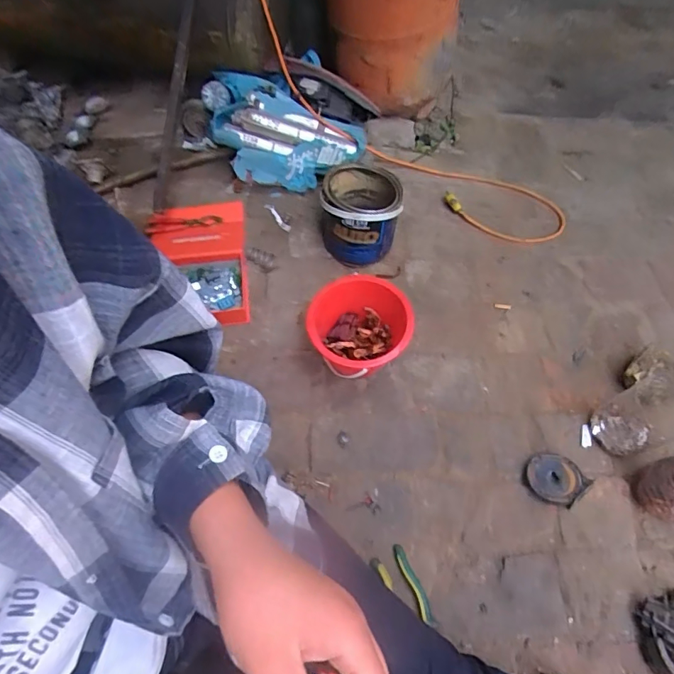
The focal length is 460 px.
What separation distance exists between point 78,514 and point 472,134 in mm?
1249

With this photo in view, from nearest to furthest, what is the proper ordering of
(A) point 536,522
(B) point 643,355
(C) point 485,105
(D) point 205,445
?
(D) point 205,445 < (A) point 536,522 < (B) point 643,355 < (C) point 485,105

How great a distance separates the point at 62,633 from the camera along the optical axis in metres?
0.299

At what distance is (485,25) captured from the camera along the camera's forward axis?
4.341ft

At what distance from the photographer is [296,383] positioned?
2.892ft

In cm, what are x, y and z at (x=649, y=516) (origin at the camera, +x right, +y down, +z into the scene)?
(50.7, 29.2, 75.3)

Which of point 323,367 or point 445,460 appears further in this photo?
point 323,367

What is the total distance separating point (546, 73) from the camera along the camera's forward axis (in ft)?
4.135

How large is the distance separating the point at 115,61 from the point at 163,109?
0.140 metres

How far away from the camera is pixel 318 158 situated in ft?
3.578

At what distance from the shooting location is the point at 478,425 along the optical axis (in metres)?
0.836

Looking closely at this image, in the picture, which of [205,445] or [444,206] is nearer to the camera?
[205,445]

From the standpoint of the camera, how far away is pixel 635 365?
841mm

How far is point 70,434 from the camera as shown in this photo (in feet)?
0.742

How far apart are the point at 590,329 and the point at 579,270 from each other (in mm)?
159

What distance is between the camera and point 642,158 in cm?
109.3

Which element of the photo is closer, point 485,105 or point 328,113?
point 328,113

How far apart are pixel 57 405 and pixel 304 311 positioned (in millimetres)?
775

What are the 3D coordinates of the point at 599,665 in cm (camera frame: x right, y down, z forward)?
(37.1, 46.3, 65.5)

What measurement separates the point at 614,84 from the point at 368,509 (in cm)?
130.3

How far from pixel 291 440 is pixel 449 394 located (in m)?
0.306

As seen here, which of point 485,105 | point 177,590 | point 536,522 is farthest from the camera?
point 485,105

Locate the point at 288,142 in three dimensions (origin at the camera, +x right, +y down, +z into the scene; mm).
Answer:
(-113, -452, 1076)
